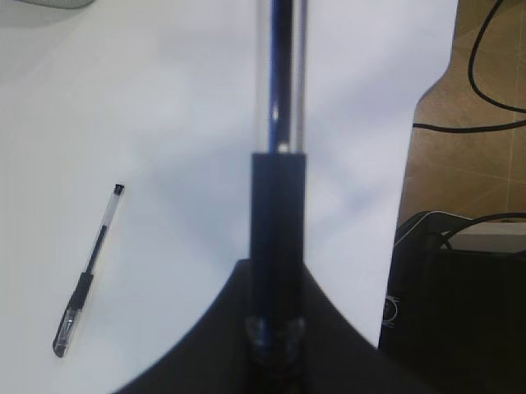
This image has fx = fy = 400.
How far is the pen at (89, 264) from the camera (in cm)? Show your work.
True size ≈ 14.8 cm
Edges: (56, 354), (120, 185)
Size in the image = sqrt((120 - 56)^2 + (354 - 185)^2) = 181 px
Depth = focal length * true size / size in the image = 400 * 14.8 / 181 = 32.7 cm
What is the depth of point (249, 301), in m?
0.091
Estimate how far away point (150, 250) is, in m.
0.355
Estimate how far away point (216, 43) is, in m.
0.421
